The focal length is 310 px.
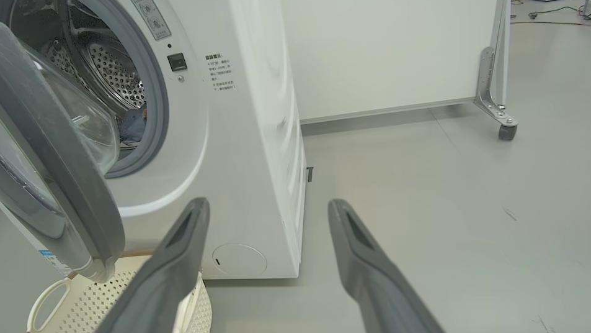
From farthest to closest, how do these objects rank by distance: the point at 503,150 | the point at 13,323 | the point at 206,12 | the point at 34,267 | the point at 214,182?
the point at 503,150
the point at 34,267
the point at 13,323
the point at 214,182
the point at 206,12

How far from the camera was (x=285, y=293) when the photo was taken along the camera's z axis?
0.59 metres

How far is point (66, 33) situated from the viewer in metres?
0.63

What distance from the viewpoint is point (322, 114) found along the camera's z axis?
1070 mm

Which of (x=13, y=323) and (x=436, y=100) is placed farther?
(x=436, y=100)

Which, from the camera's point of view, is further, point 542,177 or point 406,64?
point 406,64

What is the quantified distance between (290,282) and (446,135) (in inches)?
27.34

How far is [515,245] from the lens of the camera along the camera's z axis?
24.74 inches

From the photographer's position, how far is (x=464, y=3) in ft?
2.98

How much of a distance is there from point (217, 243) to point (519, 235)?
0.60 meters

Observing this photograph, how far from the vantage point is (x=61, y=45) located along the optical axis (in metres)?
0.63

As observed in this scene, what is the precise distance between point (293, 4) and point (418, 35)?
1.247ft

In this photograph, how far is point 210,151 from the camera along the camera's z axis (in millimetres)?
430

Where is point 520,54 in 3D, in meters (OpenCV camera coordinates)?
(0.997, -0.496, 1.470)

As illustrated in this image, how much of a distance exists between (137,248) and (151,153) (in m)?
0.23

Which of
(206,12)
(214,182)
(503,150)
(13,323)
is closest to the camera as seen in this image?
(206,12)

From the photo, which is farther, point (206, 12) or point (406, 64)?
point (406, 64)

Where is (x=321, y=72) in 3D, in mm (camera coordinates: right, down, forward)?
(79, -298, 996)

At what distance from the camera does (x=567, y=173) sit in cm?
77.8

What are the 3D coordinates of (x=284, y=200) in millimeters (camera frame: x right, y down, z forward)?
(-21, 58, 525)

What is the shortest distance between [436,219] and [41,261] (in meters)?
1.02

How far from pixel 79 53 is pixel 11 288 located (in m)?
0.63

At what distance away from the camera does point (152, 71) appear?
0.39 m
